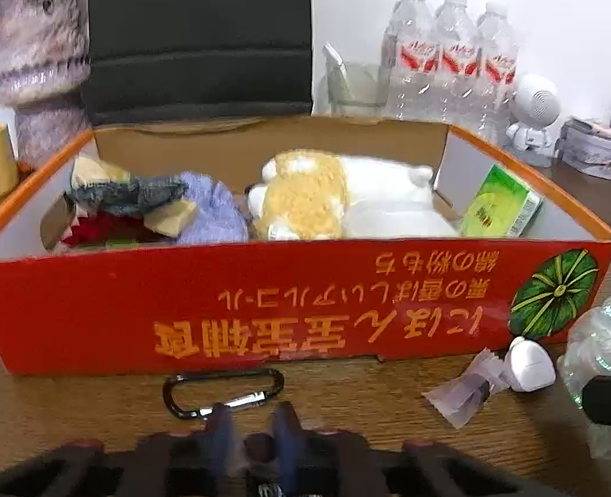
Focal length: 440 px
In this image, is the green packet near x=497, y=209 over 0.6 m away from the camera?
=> No.
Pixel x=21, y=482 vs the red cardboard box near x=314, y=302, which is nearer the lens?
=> Pixel x=21, y=482.
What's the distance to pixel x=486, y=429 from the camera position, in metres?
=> 0.173 m.
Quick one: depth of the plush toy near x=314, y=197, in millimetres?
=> 259 mm.
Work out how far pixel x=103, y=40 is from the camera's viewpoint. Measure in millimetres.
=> 421 mm.
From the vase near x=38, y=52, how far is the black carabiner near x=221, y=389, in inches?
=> 18.1 in.
